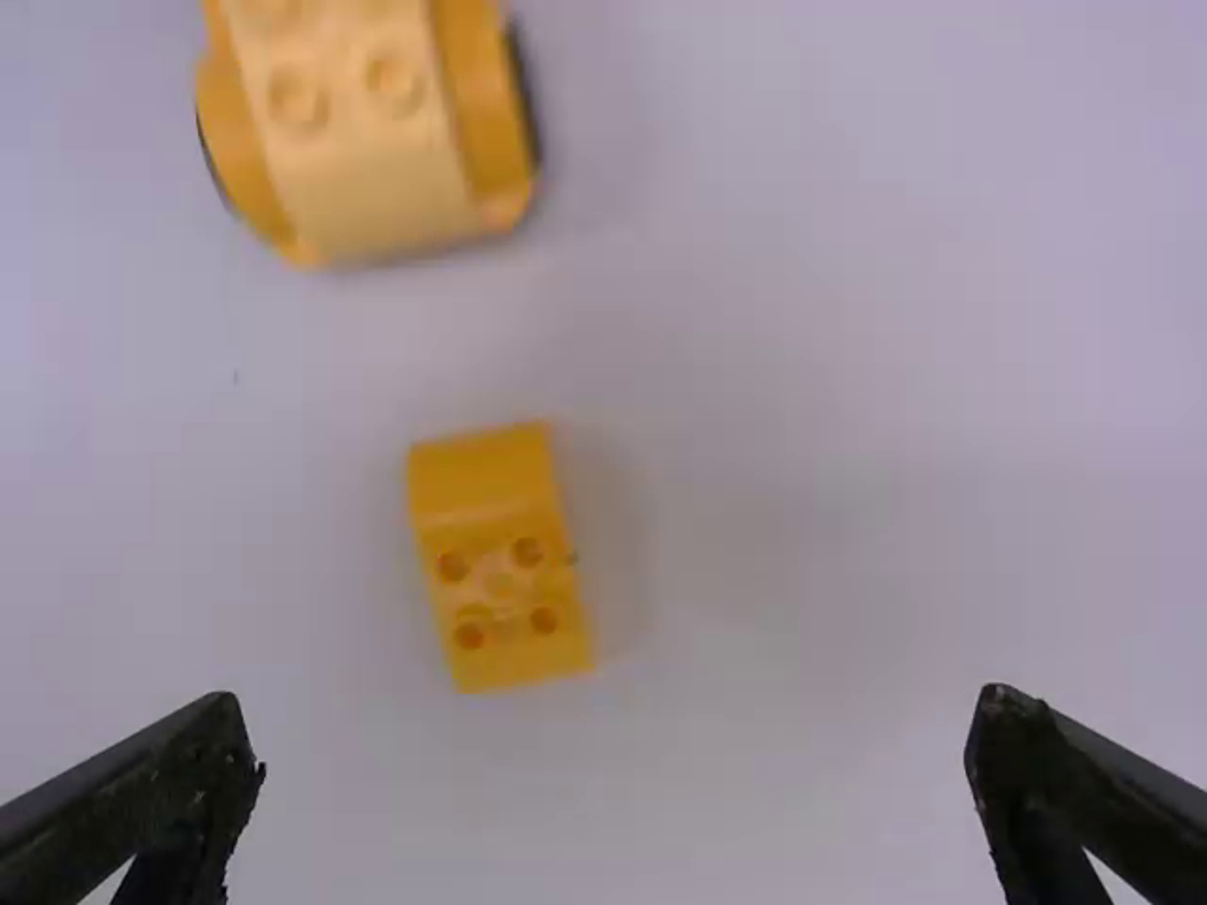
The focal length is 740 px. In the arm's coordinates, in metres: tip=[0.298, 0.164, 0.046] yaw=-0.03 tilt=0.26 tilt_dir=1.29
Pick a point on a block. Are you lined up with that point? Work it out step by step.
Block: pixel (502, 555)
Where the gripper would land: (587, 537)
Gap right in the picture: about -0.018 m
Gap up in the picture: about 0.003 m
Picture right, in the arm's axes = (cos(yaw), sin(yaw)) = (cos(-0.03), sin(-0.03)) = (1.000, -0.030)
Picture up, in the arm's axes = (-sin(yaw), cos(yaw)) = (0.030, 1.000)
Move = gap right * picture right + gap up * picture up = -0.018 * (1.000, -0.030) + 0.003 * (0.030, 1.000) = (-0.018, 0.004) m
Target = tip + move = (0.298, 0.164) + (-0.018, 0.004) = (0.280, 0.168) m
Distance to move = sqrt((-0.018)^2 + 0.004^2) = 0.018 m
Lined up (within 0.02 m)? 0.018 < 0.02, so yes
